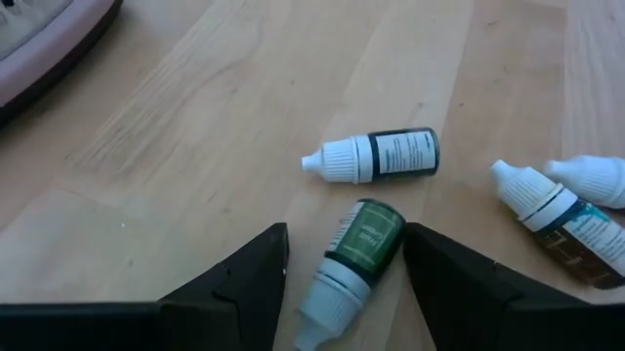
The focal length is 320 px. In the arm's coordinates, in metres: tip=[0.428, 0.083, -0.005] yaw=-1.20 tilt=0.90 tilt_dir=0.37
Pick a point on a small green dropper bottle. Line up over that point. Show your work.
Small green dropper bottle: at (354, 253)
Where the gripper would land: (344, 233)
Gap right in the picture ≈ 0.001 m
Gap up in the picture ≈ -0.010 m
Picture right, in the arm's axes = (cos(yaw), sin(yaw)) = (cos(-1.20), sin(-1.20)) = (0.362, -0.932)
Picture up, in the arm's axes = (-sin(yaw), cos(yaw)) = (0.932, 0.362)
Move = gap right * picture right + gap up * picture up = 0.001 * (0.362, -0.932) + (-0.010) * (0.932, 0.362) = (-0.009, -0.005) m
Goal = tip + move = (0.428, 0.083) + (-0.009, -0.005) = (0.419, 0.078) m
Length of the move = sqrt((-0.009)^2 + (-0.005)^2) = 0.010 m
Lined up before moving (within 0.02 m)? 0.010 < 0.02, so yes
